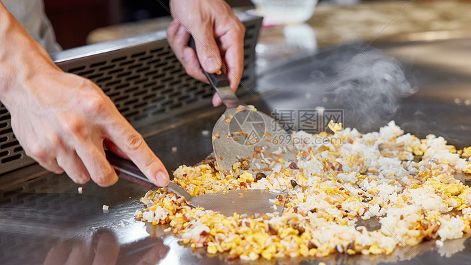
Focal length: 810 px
In this image, which is closer: the metal spatula seen at (x=209, y=200) or the white bowl seen at (x=285, y=4)?
A. the white bowl
B. the metal spatula
B
